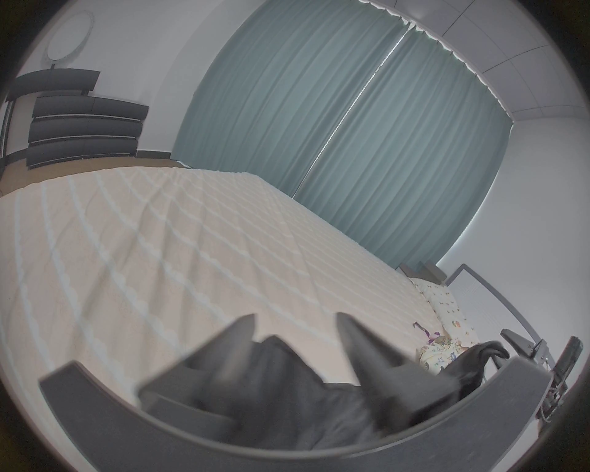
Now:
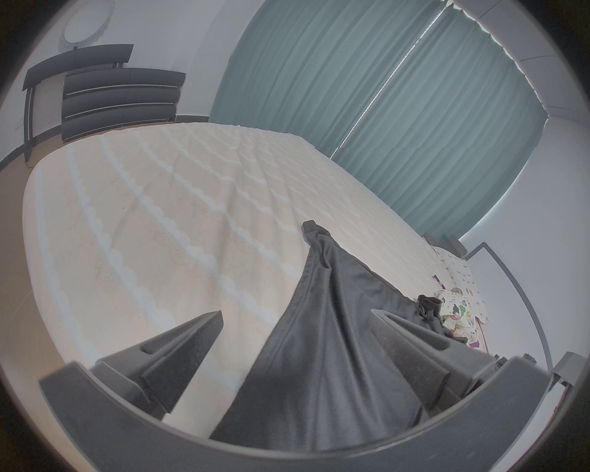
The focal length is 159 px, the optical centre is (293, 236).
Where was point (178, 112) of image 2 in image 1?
[139, 147]
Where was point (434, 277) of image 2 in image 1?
[415, 324]
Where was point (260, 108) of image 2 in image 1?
[221, 145]
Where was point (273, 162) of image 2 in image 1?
[193, 216]
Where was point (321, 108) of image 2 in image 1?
[282, 144]
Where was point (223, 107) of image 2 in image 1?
[186, 143]
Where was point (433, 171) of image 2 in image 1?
[401, 199]
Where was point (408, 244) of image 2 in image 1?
[381, 290]
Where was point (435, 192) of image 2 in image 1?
[405, 221]
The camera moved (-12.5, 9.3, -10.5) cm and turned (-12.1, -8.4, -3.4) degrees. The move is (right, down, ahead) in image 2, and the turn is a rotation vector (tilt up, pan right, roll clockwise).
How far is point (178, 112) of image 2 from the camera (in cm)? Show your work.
Match in image 1: (139, 147)
Lens distortion: too large to triangulate
Estimated depth ~ 126.5 cm
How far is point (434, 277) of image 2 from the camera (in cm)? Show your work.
Match in image 1: (415, 324)
Lens distortion: too large to triangulate
Estimated depth ~ 61.6 cm
